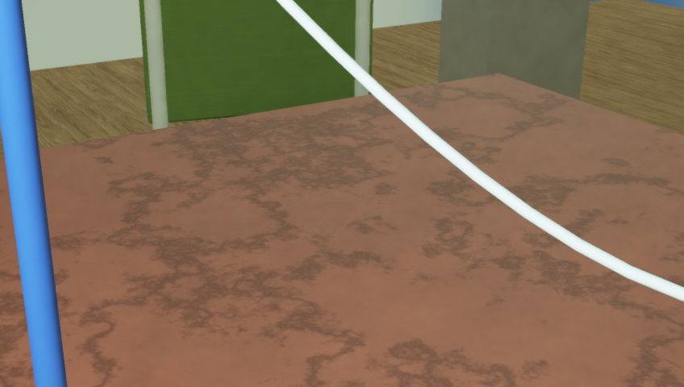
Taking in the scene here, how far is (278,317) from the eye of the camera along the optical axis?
0.608 meters

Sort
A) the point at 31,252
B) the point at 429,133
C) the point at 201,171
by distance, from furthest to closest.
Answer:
the point at 201,171 > the point at 31,252 > the point at 429,133

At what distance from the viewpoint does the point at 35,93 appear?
389.8 cm

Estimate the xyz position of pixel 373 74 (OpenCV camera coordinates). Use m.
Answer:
(0.144, -0.537, 4.237)

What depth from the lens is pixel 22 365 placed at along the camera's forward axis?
0.552 meters

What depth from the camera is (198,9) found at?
64.11 inches

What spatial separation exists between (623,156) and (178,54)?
3.125 ft

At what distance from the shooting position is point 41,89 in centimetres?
395.6

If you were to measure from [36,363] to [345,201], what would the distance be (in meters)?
0.436

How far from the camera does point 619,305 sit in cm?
62.6

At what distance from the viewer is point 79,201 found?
78.8 centimetres

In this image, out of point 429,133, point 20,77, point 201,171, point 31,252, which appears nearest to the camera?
point 429,133

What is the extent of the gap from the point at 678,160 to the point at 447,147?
69.1 centimetres

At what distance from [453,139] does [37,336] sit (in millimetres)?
629

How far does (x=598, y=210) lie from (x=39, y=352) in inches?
20.71

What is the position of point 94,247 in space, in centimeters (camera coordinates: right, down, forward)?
(-18.6, 4.0, 70.5)

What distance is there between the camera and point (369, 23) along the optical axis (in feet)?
5.666

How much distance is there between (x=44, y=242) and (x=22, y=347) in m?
0.236

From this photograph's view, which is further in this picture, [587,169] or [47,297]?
[587,169]

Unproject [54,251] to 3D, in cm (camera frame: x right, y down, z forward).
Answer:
(-21.4, 4.3, 69.7)

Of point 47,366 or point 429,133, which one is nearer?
point 429,133

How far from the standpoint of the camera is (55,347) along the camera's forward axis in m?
0.378
